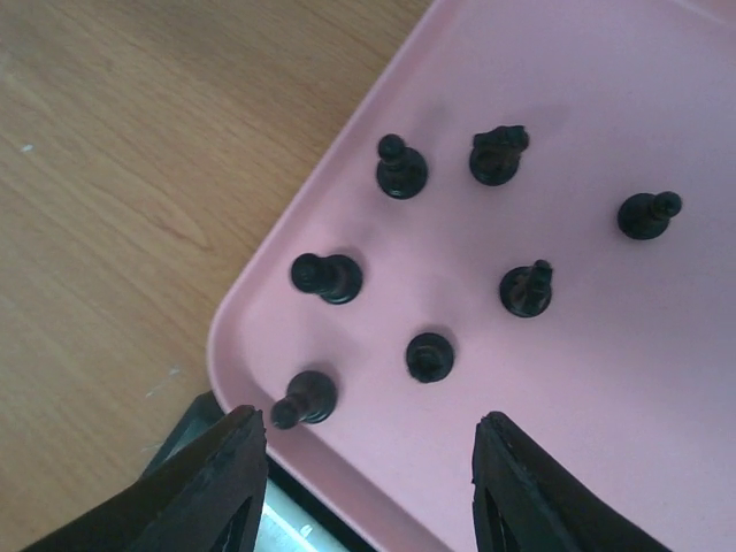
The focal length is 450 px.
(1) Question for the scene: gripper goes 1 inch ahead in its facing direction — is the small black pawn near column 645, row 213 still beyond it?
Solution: yes
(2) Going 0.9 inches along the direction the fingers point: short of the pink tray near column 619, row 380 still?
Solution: yes
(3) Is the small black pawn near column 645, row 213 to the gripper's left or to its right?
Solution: right
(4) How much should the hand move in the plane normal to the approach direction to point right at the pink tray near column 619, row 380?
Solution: 3.3 inches right, 1.0 inches down
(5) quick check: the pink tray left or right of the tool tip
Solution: right
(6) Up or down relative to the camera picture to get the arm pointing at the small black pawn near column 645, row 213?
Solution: up
